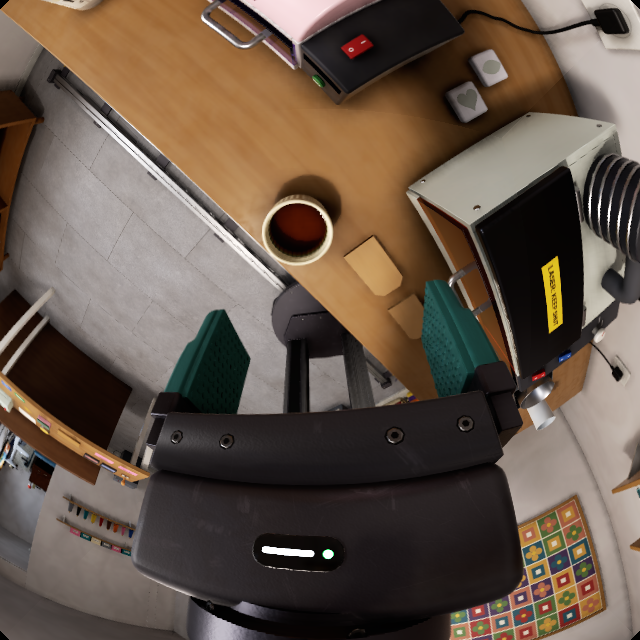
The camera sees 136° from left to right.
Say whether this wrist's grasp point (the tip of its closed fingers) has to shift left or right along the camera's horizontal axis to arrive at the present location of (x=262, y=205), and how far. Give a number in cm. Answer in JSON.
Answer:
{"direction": "left", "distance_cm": 8.3}

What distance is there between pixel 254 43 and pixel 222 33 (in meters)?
0.04

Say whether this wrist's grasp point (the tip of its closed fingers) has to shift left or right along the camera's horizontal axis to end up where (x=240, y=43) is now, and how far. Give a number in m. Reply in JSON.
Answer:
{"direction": "left", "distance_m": 0.087}

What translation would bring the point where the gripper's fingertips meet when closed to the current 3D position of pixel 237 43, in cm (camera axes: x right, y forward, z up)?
(-9.0, 3.3, 29.2)

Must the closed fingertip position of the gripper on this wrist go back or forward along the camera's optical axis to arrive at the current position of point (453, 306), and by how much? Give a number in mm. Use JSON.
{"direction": "back", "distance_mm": 36}

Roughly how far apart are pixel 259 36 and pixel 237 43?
2.4 cm

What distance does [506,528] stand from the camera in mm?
33

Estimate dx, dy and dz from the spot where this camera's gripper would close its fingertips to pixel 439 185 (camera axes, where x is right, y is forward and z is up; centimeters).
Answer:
(14.0, 14.1, 16.4)

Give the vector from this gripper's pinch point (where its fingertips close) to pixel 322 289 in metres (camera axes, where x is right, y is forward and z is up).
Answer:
(0.000, 0.300, 0.052)

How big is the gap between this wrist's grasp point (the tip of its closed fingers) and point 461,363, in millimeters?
69

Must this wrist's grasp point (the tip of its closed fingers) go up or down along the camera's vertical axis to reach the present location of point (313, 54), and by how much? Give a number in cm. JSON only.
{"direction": "up", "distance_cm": 24.1}

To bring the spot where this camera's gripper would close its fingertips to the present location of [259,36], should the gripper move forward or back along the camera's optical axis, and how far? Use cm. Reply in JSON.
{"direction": "forward", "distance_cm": 3.0}

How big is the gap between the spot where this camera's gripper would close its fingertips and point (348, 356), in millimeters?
961

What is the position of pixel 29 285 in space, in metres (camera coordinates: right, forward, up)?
(-2.173, 1.147, 0.258)

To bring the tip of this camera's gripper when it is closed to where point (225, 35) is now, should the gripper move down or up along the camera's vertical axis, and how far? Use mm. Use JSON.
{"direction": "up", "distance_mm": 303}

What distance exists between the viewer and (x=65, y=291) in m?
1.22

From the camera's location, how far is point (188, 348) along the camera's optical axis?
10.7 centimetres

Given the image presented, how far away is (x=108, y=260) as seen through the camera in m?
1.14

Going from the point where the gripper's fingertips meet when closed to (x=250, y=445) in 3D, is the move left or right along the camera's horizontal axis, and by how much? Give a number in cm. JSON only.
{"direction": "left", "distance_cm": 2.1}
